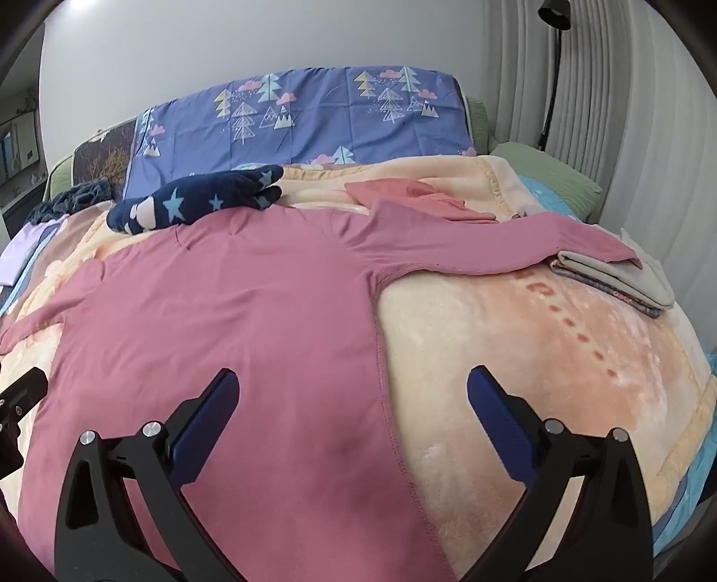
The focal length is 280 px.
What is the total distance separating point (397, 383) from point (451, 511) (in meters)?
0.094

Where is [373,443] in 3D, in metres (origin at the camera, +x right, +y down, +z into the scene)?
(0.010, 0.089, 0.142)

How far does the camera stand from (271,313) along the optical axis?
227 mm

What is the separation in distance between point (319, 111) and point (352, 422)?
1.104 metres

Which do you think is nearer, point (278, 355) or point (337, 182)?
point (278, 355)

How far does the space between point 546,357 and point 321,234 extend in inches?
10.51

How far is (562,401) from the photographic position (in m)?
0.144

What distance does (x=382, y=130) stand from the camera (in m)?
0.949

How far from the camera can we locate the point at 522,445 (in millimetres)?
62

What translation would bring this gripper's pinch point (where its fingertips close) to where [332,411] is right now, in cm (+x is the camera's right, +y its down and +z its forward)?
(-1.6, 3.9, 3.0)

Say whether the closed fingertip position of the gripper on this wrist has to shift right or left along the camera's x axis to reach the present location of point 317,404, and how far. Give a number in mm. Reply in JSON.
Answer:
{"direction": "left", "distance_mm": 25}

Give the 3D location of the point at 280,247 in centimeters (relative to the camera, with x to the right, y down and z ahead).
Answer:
(-8.7, -5.0, 30.7)

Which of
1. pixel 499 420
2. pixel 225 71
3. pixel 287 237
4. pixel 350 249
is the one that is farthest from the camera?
pixel 225 71

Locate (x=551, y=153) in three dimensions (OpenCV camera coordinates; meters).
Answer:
(0.818, -0.575, 0.824)

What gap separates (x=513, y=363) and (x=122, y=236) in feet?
2.011

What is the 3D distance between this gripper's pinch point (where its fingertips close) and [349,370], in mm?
54

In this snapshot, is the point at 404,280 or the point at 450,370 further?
the point at 404,280

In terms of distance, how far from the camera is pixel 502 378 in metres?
0.169

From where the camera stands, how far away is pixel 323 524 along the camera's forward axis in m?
0.107

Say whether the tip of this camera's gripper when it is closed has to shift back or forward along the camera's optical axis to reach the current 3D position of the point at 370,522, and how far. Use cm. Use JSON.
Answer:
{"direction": "back", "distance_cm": 2.2}

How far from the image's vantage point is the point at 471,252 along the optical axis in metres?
0.286

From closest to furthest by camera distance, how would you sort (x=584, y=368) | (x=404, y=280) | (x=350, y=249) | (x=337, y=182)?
1. (x=584, y=368)
2. (x=404, y=280)
3. (x=350, y=249)
4. (x=337, y=182)

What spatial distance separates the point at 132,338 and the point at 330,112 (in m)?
1.048

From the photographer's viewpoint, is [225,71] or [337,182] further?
[225,71]

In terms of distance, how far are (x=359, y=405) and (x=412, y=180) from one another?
53.4cm

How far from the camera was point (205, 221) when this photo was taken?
1.177 ft

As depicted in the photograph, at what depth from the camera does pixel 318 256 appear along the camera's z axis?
0.281 m
